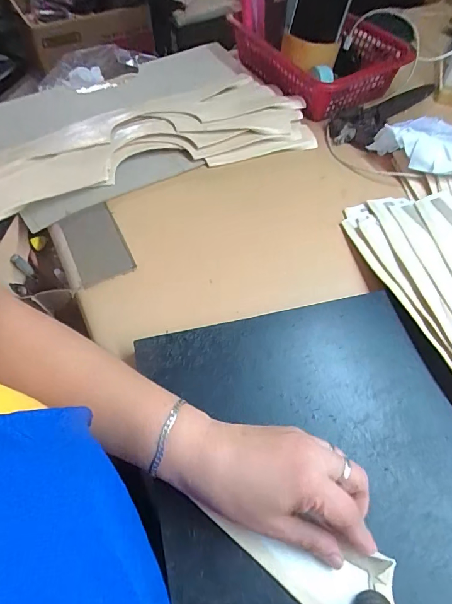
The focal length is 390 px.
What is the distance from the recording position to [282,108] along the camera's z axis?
57.0 centimetres

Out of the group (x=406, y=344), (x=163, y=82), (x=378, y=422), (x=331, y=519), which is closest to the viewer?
(x=331, y=519)

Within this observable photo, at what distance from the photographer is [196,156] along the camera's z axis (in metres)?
0.539

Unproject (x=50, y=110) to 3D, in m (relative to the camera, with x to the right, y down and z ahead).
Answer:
(-0.280, -0.307, 0.625)

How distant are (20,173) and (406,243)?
461 millimetres

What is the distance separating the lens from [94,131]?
1.702ft

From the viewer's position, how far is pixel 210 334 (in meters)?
0.373

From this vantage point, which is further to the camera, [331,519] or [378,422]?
[378,422]

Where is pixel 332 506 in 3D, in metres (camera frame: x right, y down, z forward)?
(0.067, 0.130, 0.249)

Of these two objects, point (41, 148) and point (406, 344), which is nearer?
point (406, 344)

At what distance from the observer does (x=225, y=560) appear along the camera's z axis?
0.902 ft

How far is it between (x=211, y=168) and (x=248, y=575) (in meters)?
0.461

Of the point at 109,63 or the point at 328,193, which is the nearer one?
the point at 328,193

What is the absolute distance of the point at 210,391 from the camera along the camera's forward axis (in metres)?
0.346

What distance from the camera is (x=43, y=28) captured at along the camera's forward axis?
105.2 centimetres

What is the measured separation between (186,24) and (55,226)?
1561 millimetres

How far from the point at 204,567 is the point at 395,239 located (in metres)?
0.370

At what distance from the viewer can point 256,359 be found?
0.361 meters

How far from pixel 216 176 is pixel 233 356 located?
286 mm

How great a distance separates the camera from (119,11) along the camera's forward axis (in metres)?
1.058

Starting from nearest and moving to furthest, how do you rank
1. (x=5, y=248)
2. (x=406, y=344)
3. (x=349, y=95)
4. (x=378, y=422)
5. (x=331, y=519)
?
(x=331, y=519)
(x=378, y=422)
(x=406, y=344)
(x=5, y=248)
(x=349, y=95)

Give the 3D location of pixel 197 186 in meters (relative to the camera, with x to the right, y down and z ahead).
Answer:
(-0.038, -0.155, 0.528)

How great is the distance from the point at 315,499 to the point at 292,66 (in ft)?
1.939
